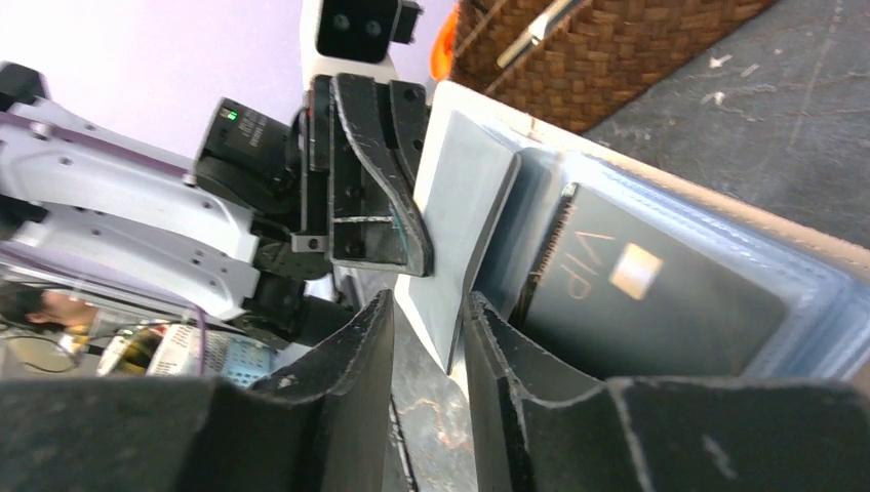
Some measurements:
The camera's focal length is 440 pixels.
If the pale card near (457,215) were pushed straight toward the sleeved dark VIP card near (636,297), which way would it move from the camera's view, left or right? Answer: right
If a scanner bar swept this photo starting at its right side, which would it pass over later, the pale card near (457,215) or the sleeved dark VIP card near (636,297)? Answer: the pale card
In a y-up frame laid over the photo, is the y component of the offset vector from the pale card near (457,215) toward the sleeved dark VIP card near (636,297) negative or positive? Answer: negative
Reading the image line by line, starting at the top like a page of text, which of the pale card near (457,215) or the sleeved dark VIP card near (636,297) comes earlier? Answer: the pale card
